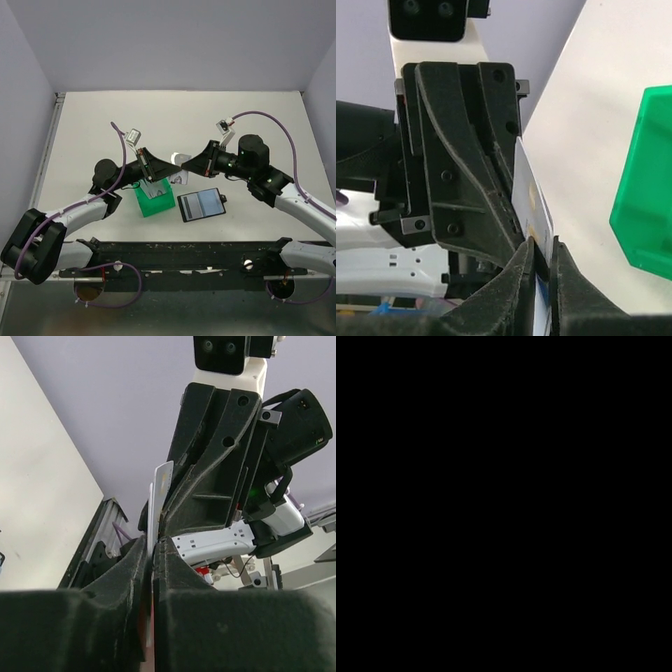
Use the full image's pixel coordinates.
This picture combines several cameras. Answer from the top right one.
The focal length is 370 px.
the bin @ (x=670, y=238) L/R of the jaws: right
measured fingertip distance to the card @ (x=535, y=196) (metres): 0.022
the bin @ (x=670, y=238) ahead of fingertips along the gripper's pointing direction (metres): 0.145
